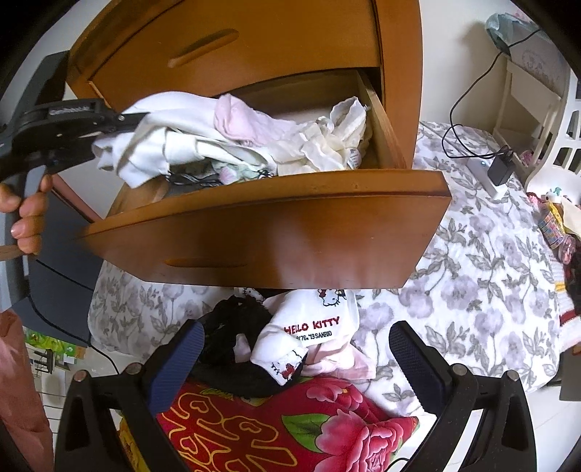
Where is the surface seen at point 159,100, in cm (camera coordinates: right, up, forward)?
(-13.8, 15.9, 15.4)

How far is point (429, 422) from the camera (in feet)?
0.702

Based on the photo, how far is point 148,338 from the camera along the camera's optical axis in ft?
1.283

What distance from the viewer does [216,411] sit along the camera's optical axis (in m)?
0.167

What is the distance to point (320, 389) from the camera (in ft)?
0.692

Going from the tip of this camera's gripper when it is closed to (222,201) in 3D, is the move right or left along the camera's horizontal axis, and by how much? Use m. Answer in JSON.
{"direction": "left", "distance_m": 0.042}

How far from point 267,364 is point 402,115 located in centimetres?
32.9

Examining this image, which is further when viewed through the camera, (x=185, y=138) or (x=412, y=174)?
(x=185, y=138)

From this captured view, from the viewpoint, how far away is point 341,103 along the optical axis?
0.212m

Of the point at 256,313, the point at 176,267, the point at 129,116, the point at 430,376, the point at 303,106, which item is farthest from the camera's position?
the point at 303,106

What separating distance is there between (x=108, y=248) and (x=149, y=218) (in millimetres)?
127

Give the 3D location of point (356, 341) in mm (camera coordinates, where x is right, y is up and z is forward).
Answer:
(91, -127, 304)

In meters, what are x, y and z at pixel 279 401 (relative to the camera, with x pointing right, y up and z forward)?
(-0.017, -0.154, 0.198)

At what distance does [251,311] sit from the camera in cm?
27.8

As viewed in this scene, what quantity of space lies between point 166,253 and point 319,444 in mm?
219

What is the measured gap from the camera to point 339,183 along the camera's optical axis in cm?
10.2

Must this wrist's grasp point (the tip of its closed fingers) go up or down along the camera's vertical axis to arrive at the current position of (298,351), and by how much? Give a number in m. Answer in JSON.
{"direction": "down", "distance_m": 0.076}

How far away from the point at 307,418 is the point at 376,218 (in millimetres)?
183

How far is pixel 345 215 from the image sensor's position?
11.4cm

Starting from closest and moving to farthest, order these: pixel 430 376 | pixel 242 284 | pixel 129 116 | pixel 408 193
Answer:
pixel 430 376, pixel 408 193, pixel 129 116, pixel 242 284

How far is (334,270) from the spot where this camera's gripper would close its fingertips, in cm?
6.6

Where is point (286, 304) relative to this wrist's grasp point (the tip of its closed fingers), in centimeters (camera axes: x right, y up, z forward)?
(-1.1, -2.4, 14.5)

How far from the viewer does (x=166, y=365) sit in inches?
2.75

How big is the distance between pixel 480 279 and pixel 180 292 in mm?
577

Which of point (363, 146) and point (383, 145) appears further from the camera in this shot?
point (363, 146)

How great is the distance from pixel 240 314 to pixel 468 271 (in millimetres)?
371

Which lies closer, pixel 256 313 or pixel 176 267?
pixel 176 267
